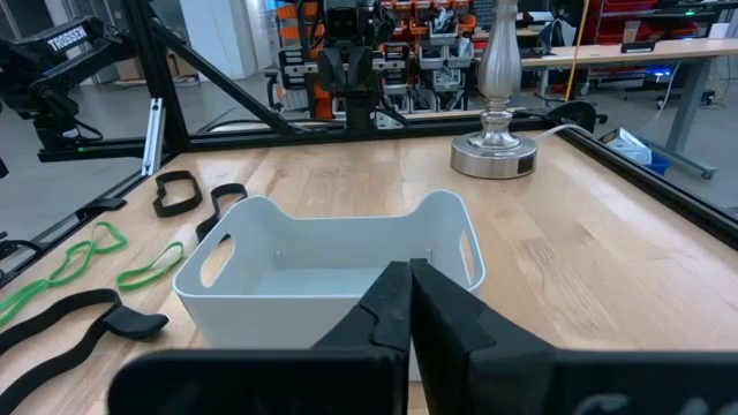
- Which is nearest the camera out of pixel (76, 377) and pixel (272, 196)? Reply in plain English.
- Pixel (76, 377) is nearer.
- Which is nearest the camera out of pixel (298, 274) and pixel (143, 209)? Reply in plain English.
- Pixel (298, 274) is nearer.
- Which is nearest the camera out of pixel (429, 246) and pixel (627, 127)? Reply in plain English.
- Pixel (429, 246) is nearer.
- Distance of pixel (662, 281) from the lens? Reply in plain English.
- Somewhere near 0.32 metres.
- Length of the straight line joining pixel (662, 281) and pixel (298, 274)? Reply in plain English.
- approx 0.32 metres
